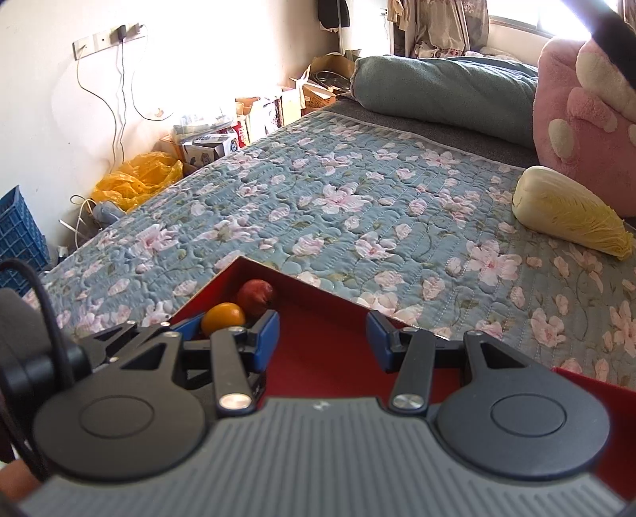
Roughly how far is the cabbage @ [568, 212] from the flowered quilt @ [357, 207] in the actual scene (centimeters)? 27.3
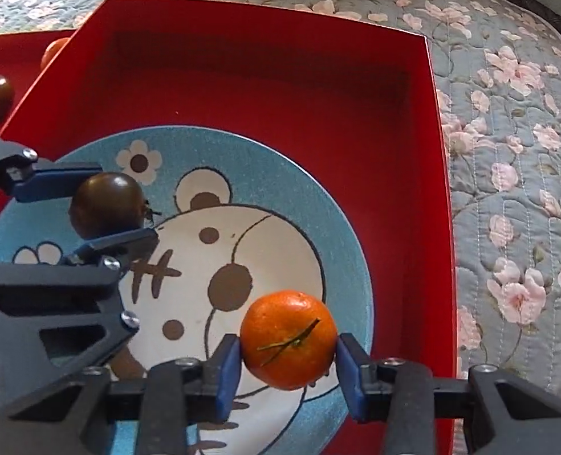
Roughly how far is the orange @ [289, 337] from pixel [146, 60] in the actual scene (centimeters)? 26.1
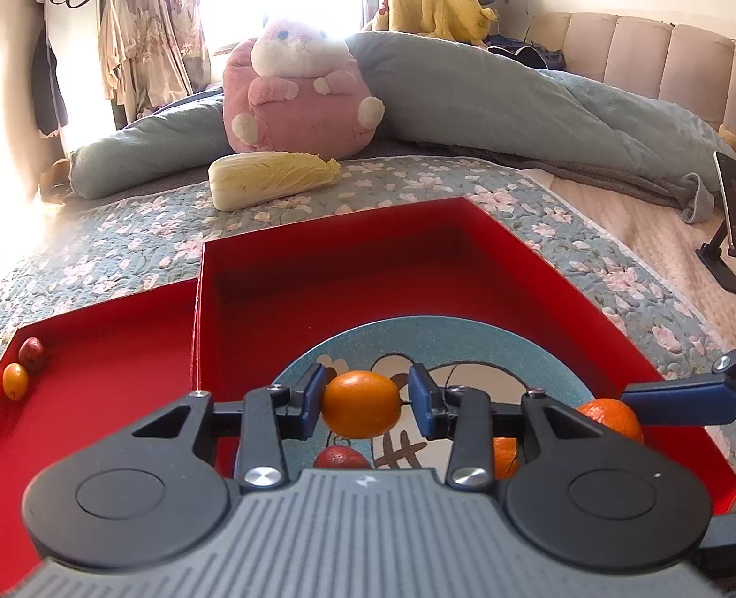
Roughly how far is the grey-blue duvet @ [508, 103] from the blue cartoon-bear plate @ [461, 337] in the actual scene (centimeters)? 60.0
